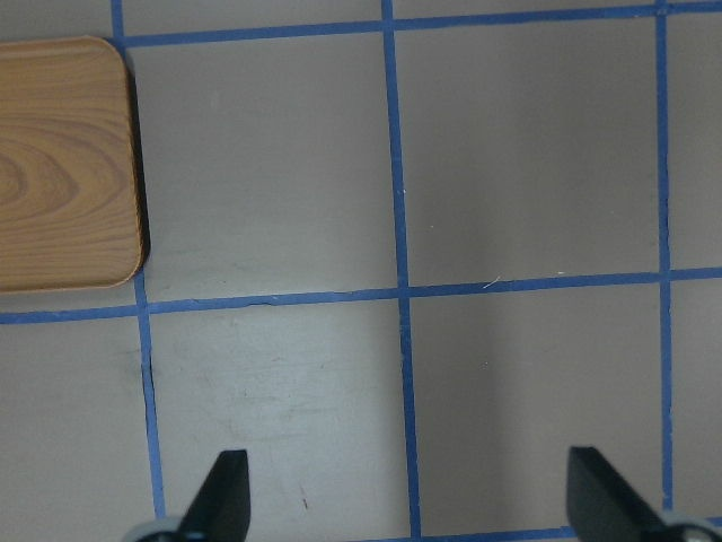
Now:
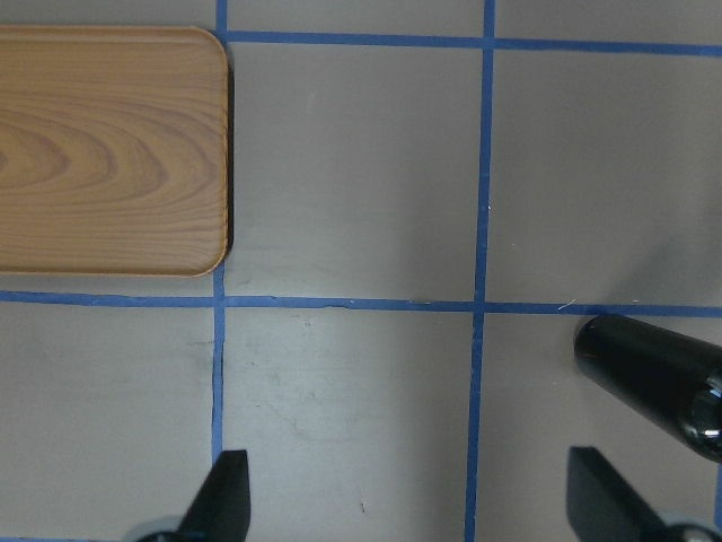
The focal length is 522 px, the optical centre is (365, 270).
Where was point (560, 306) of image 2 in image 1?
[485, 285]
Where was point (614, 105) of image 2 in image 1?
[521, 77]
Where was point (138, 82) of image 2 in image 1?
[40, 97]
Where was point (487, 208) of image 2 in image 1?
[403, 192]
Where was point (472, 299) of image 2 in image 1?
[396, 285]
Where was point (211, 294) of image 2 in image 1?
[134, 302]
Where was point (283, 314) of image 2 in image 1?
[207, 316]
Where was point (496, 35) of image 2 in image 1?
[395, 16]
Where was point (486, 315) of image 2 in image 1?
[412, 300]
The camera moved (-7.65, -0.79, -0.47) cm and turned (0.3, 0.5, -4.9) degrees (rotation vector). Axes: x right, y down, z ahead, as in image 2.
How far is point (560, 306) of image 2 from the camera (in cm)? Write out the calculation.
In image 1: (485, 285)
Lens distortion: small
Without the rotation = (485, 285) rotated by (-0.3, -0.5, 4.9) degrees = (478, 298)
Shift in x = 478 − 560 = -82 px
Pixels from centre = 478 − 365 = 113 px
Depth = (focal length × move right − pixels from centre × move ahead) / shift = (522 × (-7.65) − 113 × (-0.47)) / (-82) = (-3993.3 − (-53.11)) / (-82) = -3940.19 / (-82) = 48.1 cm
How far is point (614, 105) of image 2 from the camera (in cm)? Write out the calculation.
In image 1: (521, 77)
Lens distortion: small
Without the rotation = (521, 77) rotated by (-0.3, -0.5, 4.9) degrees = (531, 94)
Shift in x = 531 − 614 = -83 px
Pixels from centre = 531 − 365 = 166 px
Depth = (focal length × move right − pixels from centre × move ahead) / shift = (522 × (-7.65) − 166 × (-0.47)) / (-83) = (-3993.3 − (-78.02)) / (-83) = -3915.28 / (-83) = 47.2 cm
